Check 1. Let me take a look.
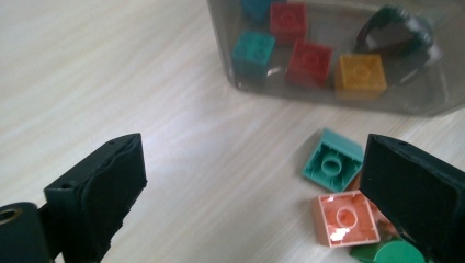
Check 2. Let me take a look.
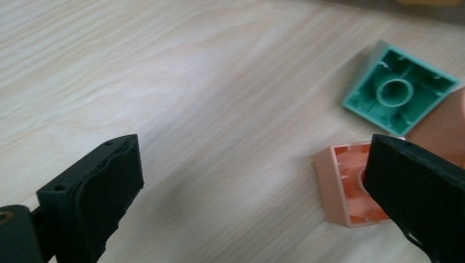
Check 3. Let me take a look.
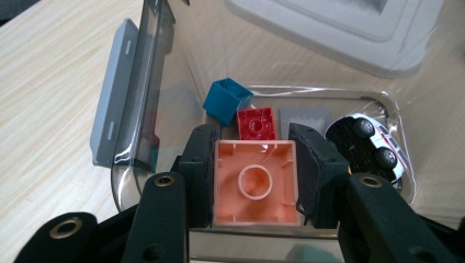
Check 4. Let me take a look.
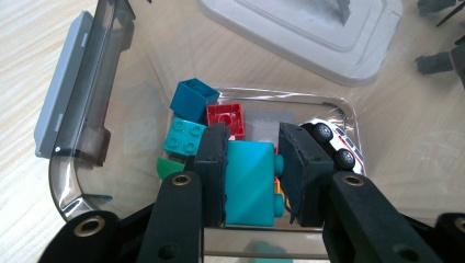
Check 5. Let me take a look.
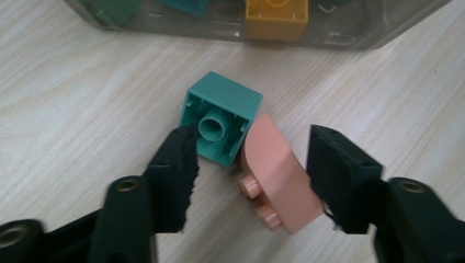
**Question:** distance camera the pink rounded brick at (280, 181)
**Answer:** The pink rounded brick at (280, 181) sits about 92 millimeters away.

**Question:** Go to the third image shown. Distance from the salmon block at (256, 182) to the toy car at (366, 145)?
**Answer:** About 140 millimeters apart.

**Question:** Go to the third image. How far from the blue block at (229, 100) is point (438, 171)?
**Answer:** Best guess: 210 millimeters.

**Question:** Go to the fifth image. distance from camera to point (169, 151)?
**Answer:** I'd estimate 76 millimeters.

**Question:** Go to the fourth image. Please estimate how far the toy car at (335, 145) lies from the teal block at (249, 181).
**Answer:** Best guess: 132 millimeters.

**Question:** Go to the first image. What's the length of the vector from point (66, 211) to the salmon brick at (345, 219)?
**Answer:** Estimated: 157 millimeters.

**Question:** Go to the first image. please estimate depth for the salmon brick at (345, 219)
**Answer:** About 156 millimeters from the camera.

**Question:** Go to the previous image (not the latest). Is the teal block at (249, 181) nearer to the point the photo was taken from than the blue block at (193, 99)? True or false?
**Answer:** true

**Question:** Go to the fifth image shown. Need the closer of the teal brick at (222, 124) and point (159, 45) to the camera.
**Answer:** The teal brick at (222, 124), I think.

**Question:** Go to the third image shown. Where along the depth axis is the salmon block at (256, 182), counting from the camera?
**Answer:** Depth: 91 millimeters.

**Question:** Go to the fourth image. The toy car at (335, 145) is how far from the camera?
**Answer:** 198 millimeters, roughly.

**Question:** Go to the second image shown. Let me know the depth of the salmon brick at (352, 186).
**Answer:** Depth: 92 millimeters.

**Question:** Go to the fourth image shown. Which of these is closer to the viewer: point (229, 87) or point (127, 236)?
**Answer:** It's point (127, 236).

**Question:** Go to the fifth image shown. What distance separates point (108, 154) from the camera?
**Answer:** Roughly 127 millimeters.

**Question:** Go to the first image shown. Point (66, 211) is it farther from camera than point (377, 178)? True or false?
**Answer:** false

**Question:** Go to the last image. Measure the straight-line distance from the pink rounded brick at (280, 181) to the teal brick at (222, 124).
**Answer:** They're about 34 millimeters apart.

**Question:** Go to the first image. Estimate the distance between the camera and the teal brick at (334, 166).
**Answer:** That's 175 millimeters.

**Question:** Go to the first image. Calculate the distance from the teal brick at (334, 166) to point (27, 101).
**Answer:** They're about 277 millimeters apart.

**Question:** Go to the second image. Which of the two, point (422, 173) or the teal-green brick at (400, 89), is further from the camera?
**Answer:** The teal-green brick at (400, 89) is further away.

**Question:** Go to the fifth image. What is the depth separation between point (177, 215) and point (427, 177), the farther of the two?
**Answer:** 63 millimeters, approximately.

